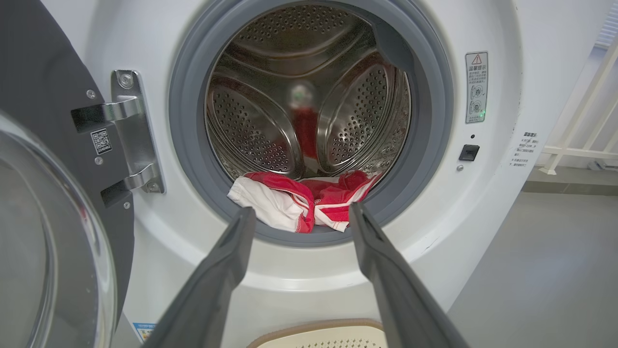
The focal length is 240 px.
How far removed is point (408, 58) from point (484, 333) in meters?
0.678

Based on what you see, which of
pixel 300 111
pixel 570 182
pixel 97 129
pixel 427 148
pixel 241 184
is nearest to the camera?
pixel 97 129

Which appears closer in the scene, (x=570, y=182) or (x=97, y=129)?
(x=97, y=129)

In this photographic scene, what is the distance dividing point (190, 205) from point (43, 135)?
0.567 ft

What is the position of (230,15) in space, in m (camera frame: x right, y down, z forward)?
(-0.072, -0.142, 0.216)

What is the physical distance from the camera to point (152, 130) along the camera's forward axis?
258 mm

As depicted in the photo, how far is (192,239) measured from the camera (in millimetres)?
334

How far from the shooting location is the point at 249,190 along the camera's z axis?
38.2 centimetres

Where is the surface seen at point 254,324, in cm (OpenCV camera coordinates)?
(-9.3, 27.1, 40.8)

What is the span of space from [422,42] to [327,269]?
34.2 cm

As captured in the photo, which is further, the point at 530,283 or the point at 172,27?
the point at 530,283

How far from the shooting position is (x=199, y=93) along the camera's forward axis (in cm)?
24.8

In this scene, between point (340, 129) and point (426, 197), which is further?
point (340, 129)

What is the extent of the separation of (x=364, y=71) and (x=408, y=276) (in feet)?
1.925

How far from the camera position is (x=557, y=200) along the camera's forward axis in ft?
3.854

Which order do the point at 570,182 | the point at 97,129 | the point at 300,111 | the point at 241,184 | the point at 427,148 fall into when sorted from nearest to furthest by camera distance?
1. the point at 97,129
2. the point at 427,148
3. the point at 241,184
4. the point at 300,111
5. the point at 570,182

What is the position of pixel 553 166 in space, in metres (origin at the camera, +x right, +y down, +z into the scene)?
(1.344, -0.013, 1.238)

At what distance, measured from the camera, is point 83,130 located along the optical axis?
0.192 metres

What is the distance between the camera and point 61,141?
17.0 cm

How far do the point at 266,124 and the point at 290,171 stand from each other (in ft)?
0.496

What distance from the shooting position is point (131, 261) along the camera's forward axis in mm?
262

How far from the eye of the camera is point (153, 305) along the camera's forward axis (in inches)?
14.59

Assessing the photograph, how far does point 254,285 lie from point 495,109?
411mm
